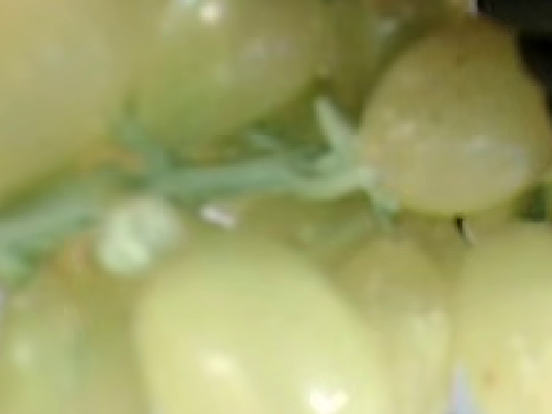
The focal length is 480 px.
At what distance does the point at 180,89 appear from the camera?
66 millimetres

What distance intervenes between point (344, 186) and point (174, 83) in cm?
2.6

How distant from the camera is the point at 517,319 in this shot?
0.063m

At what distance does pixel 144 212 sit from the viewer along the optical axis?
6.7 centimetres

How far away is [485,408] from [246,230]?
46mm

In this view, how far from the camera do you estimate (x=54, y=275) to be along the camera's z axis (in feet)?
0.232

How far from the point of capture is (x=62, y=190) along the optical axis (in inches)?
2.72

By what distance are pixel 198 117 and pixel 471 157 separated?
3.6cm

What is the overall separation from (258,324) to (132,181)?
0.027 meters

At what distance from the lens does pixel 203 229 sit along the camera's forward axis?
0.225ft

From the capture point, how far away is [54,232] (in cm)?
7.0

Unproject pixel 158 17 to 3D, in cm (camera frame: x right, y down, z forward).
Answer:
(-1.4, -2.4, 6.6)

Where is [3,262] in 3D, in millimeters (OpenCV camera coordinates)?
(-34, 7, 70)

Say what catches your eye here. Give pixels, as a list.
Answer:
- grapes (267,285)

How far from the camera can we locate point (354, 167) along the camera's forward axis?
0.226 ft
